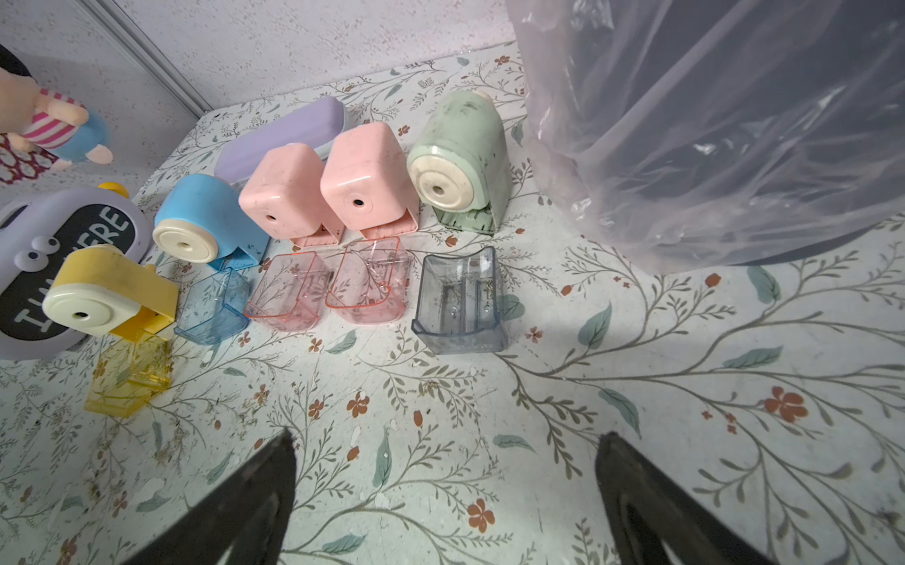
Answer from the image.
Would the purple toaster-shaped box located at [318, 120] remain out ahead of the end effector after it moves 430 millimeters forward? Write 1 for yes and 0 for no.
0

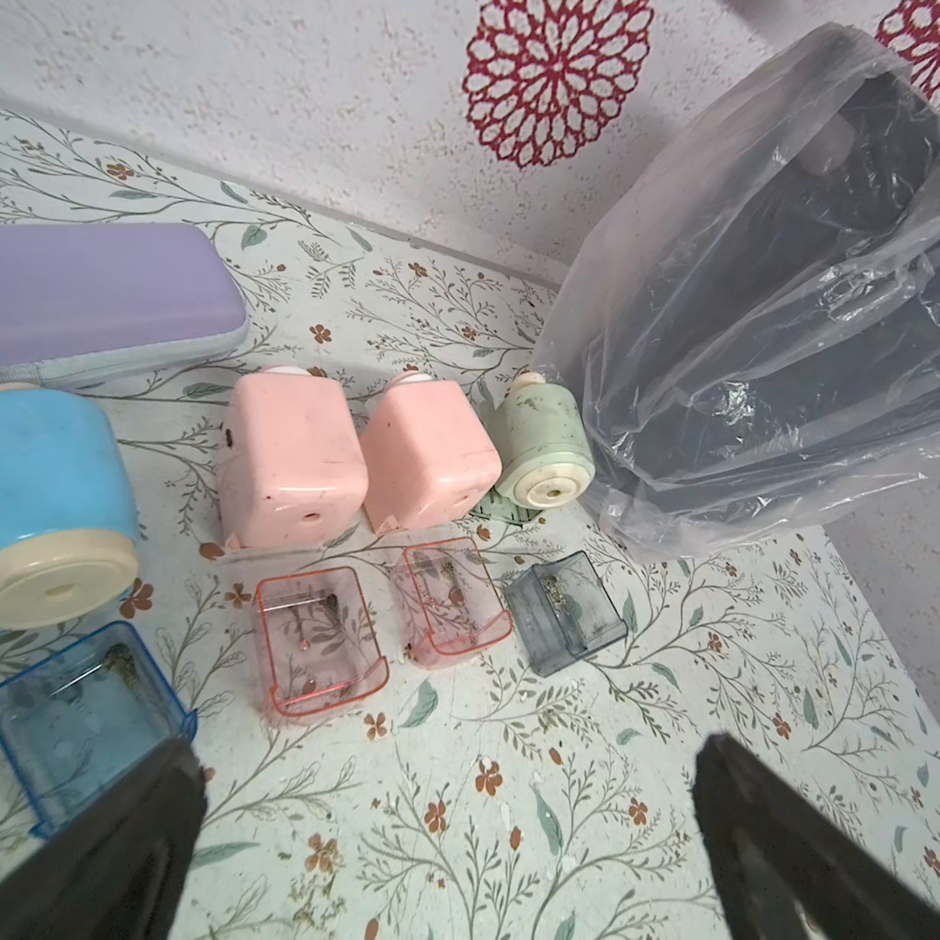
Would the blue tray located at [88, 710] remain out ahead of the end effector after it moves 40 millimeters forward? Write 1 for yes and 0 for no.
1

